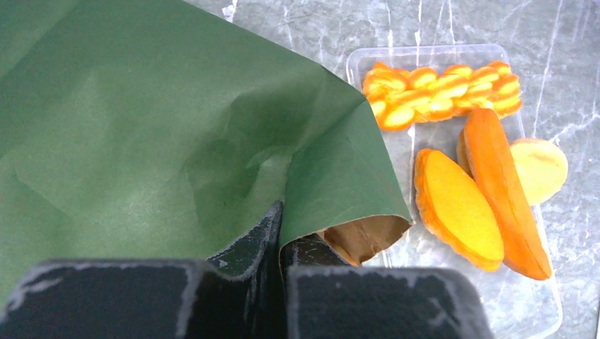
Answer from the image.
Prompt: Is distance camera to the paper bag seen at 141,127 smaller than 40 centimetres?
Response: yes

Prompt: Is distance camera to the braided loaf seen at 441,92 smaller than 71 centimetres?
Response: yes

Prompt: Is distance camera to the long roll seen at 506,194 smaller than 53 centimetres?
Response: yes

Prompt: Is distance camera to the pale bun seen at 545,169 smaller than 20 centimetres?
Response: no

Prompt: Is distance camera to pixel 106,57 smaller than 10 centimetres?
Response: no

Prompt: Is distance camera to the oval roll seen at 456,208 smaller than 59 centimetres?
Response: yes

